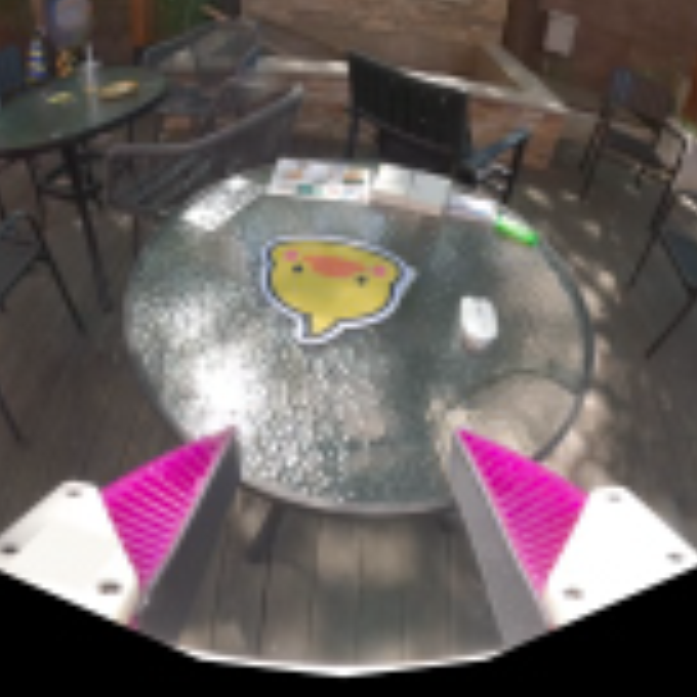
Q1. Can you measure the point at x=561, y=299 to the point at x=597, y=156? In cm, please.
A1. 217.2

Q2. How far is the point at x=561, y=299 from where the picture was taken? In cm, please.
A2. 74.3

Q3. The point at x=653, y=392 — depth? In cm, please.
A3. 155.0

Q4. Determine whether the point at x=453, y=207 is positioned farther from the camera than the point at x=320, y=392. Answer yes or no.
A4. Yes

Q5. Estimate the distance between the camera and the point at x=284, y=202. In cm, please.
A5. 84.3

